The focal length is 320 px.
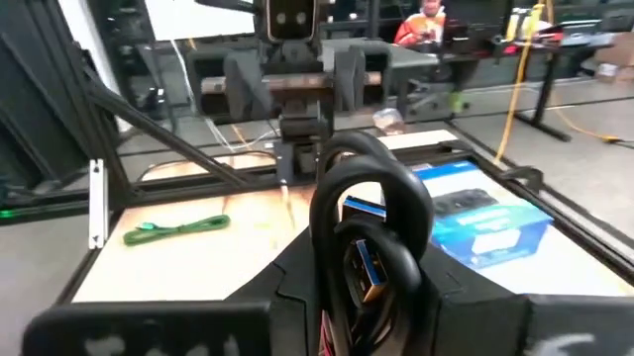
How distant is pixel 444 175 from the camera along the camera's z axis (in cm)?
53.7

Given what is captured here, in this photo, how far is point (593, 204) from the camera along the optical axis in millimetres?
1859

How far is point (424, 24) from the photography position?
116.19 inches

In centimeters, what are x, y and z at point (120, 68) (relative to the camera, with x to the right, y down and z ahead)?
(-200.0, -107.3, 313.3)

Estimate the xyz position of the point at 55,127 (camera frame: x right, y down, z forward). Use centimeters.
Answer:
(-206.2, -38.8, 244.7)

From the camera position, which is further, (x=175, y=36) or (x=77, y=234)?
(x=175, y=36)

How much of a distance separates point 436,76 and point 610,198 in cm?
156.1

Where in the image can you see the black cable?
(369, 242)

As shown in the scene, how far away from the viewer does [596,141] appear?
257.2 cm

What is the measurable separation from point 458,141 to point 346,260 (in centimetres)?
74.3

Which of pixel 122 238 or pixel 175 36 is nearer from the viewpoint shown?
pixel 122 238

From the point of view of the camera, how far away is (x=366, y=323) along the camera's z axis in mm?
86

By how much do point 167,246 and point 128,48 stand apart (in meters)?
3.347

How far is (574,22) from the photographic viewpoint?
7.223 ft

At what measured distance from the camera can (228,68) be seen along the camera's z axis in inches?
9.90

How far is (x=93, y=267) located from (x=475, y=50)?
231.6 cm

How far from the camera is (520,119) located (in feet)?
10.056

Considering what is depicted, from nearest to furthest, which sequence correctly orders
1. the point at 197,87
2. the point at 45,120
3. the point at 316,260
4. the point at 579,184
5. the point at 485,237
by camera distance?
the point at 316,260 → the point at 197,87 → the point at 485,237 → the point at 579,184 → the point at 45,120
